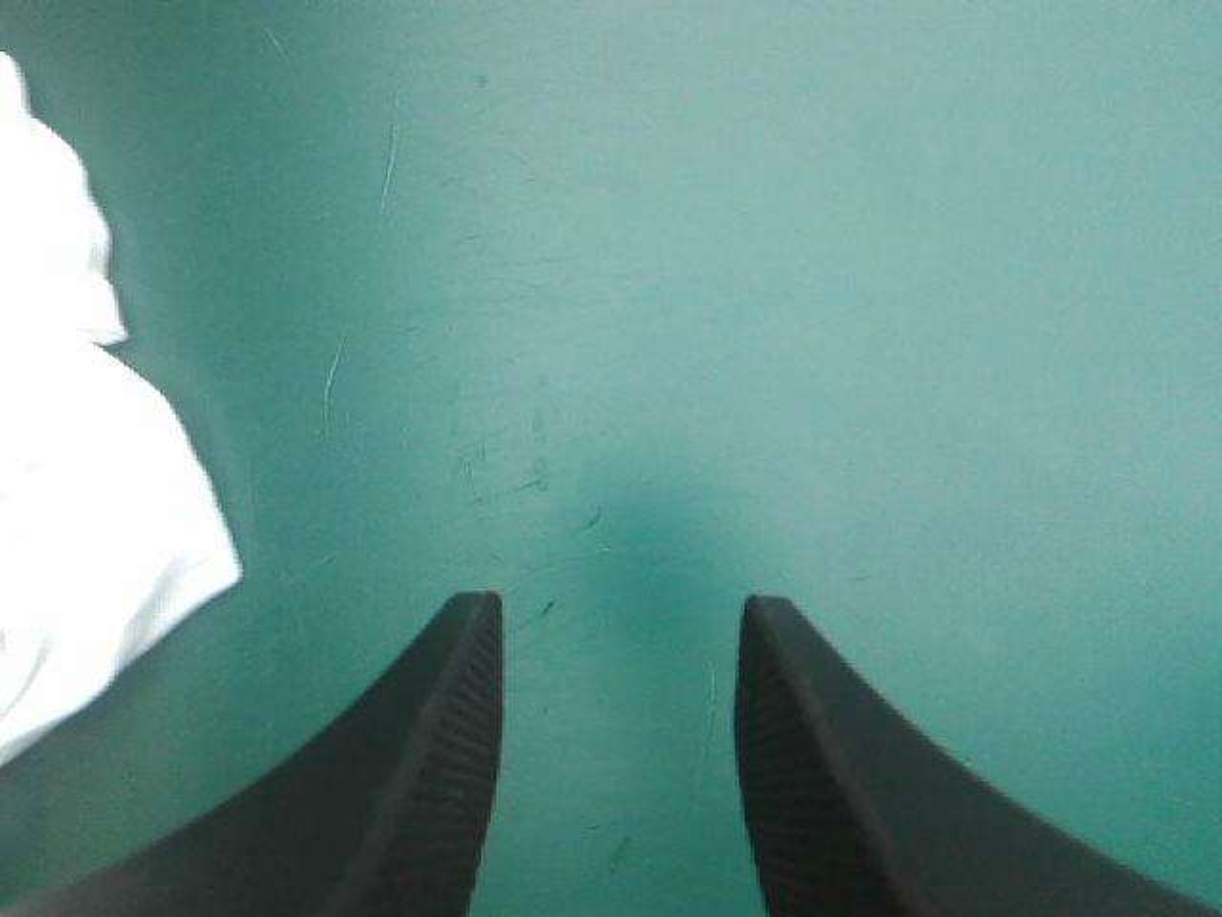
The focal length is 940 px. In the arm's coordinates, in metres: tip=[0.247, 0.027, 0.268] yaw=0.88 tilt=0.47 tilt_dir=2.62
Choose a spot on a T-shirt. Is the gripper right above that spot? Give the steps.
T-shirt: at (77, 537)
Where the gripper would land: (657, 572)
Offset right in the picture ≈ -0.180 m
Offset up in the picture ≈ 0.008 m
Picture right, in the arm's axes = (cos(yaw), sin(yaw)) = (cos(0.88), sin(0.88)) = (0.637, 0.771)
Picture up, in the arm's axes = (-sin(yaw), cos(yaw)) = (-0.771, 0.637)
Move = offset right × picture right + offset up × picture up = -0.180 × (0.637, 0.771) + 0.008 × (-0.771, 0.637) = (-0.121, -0.134) m
New position = tip + move = (0.247, 0.027) + (-0.121, -0.134) = (0.126, -0.107) m
Distance to move = √((-0.121)² + (-0.134)²) = 0.181 m
Lined up (within 0.02 m)? 0.181 ≥ 0.02, so no
